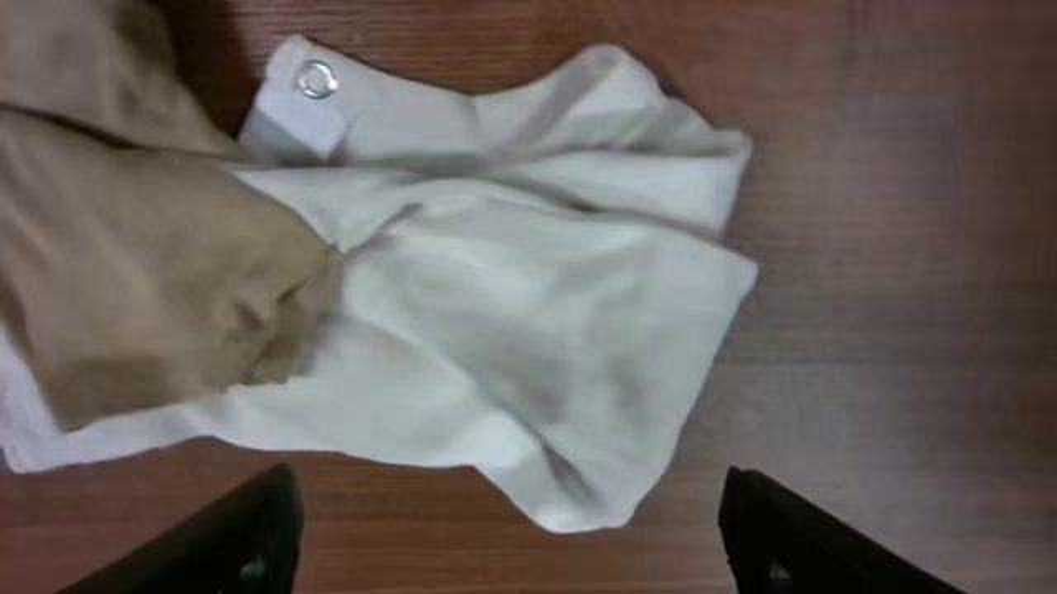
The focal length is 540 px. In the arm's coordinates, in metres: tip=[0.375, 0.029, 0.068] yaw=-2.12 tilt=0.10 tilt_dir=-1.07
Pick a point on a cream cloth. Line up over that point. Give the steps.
Cream cloth: pixel (545, 286)
Spot straight below the gripper: (512, 326)
Offset right in the image: about 0.011 m
Offset up in the image: about 0.013 m
Image right, in the arm's axes = (cos(yaw), sin(yaw)) = (cos(-2.12), sin(-2.12)) = (-0.522, -0.853)
Image up, in the arm's axes = (-sin(yaw), cos(yaw)) = (0.853, -0.522)
Move = offset right * image right + offset up * image up = 0.011 * (-0.522, -0.853) + 0.013 * (0.853, -0.522) = (0.005, -0.016) m
New position = tip + move = (0.375, 0.029) + (0.005, -0.016) = (0.380, 0.013) m
Distance to move = sqrt(0.005^2 + (-0.016)^2) = 0.017 m
Lined up before the move (within 0.02 m)? 0.017 < 0.02, so yes
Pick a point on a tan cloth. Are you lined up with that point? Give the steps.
Tan cloth: pixel (167, 273)
Spot straight below the gripper: (512, 326)
Offset right in the image: about -0.101 m
Offset up in the image: about 0.018 m
Image right, in the arm's axes = (cos(yaw), sin(yaw)) = (cos(-2.12), sin(-2.12)) = (-0.522, -0.853)
Image up, in the arm's axes = (-sin(yaw), cos(yaw)) = (0.853, -0.522)
Move = offset right * image right + offset up * image up = -0.101 * (-0.522, -0.853) + 0.018 * (0.853, -0.522) = (0.068, 0.077) m
New position = tip + move = (0.375, 0.029) + (0.068, 0.077) = (0.443, 0.106) m
Distance to move = sqrt(0.068^2 + 0.077^2) = 0.103 m
Lined up (within 0.02 m)? 0.103 >= 0.02, so no
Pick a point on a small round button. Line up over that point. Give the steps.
Small round button: pixel (317, 80)
Spot straight below the gripper: (512, 326)
Offset right in the image: about -0.052 m
Offset up in the image: about 0.071 m
Image right, in the arm's axes = (cos(yaw), sin(yaw)) = (cos(-2.12), sin(-2.12)) = (-0.522, -0.853)
Image up, in the arm's axes = (-sin(yaw), cos(yaw)) = (0.853, -0.522)
Move = offset right * image right + offset up * image up = -0.052 * (-0.522, -0.853) + 0.071 * (0.853, -0.522) = (0.088, 0.007) m
New position = tip + move = (0.375, 0.029) + (0.088, 0.007) = (0.463, 0.036) m
Distance to move = sqrt(0.088^2 + 0.007^2) = 0.088 m
Lined up before the move (within 0.02 m)? 0.088 >= 0.02, so no
